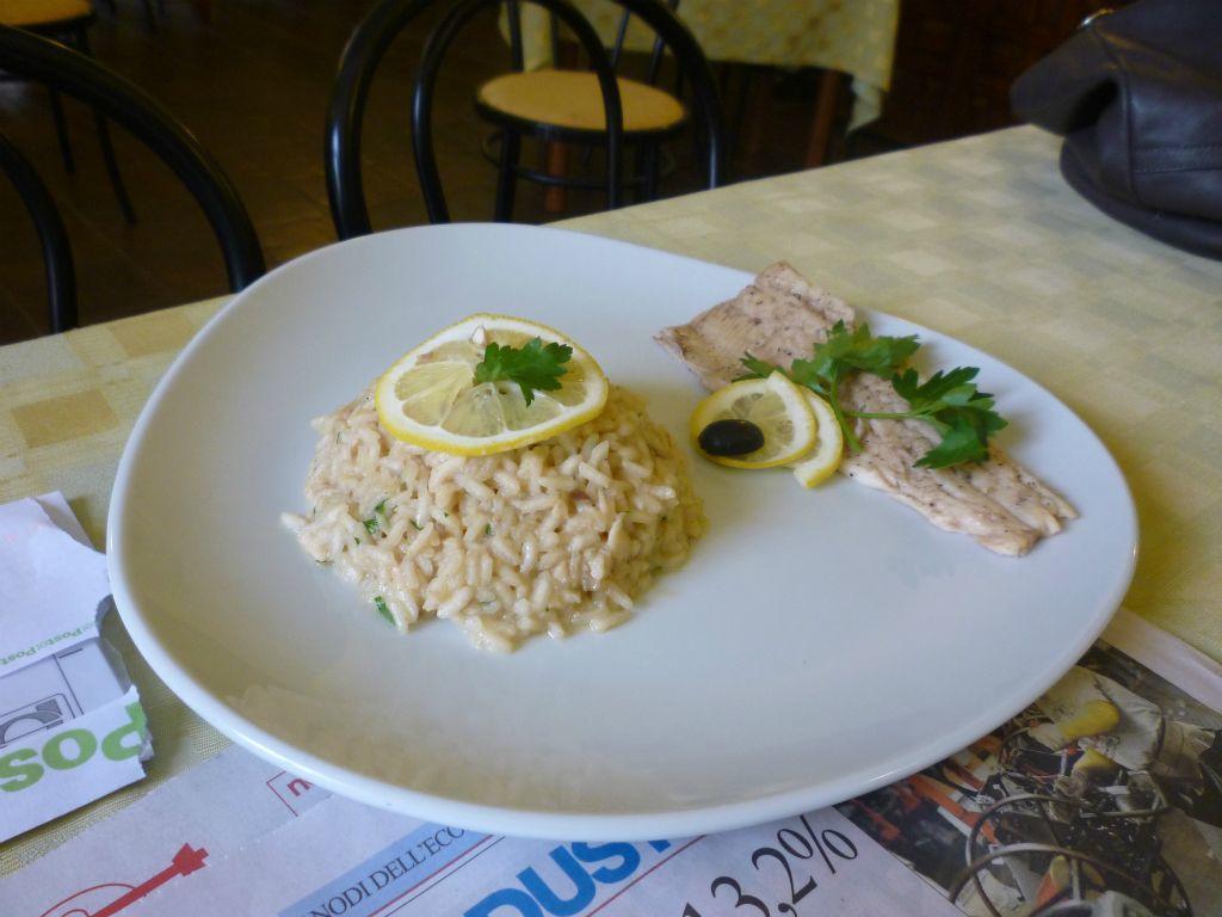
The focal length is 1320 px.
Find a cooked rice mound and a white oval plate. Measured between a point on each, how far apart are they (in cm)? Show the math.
Cooked rice mound: at (500, 522), depth ~ 36.5 cm
White oval plate: at (650, 695), depth ~ 33.7 cm
Gap across the image ~ 5.9 cm
Depth gap = 36.5 - 33.7 = 2.8 cm
Total distance = sqrt(gap across the image**2 + depth gap**2) = sqrt(5.9**2 + 2.8**2) = 6.5 cm
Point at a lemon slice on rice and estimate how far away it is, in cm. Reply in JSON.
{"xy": [489, 406], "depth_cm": 36.5}
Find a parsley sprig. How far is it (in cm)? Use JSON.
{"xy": [923, 398], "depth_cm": 42.1}
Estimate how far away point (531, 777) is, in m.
0.305
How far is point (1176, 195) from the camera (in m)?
0.552
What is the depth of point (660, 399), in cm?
45.5
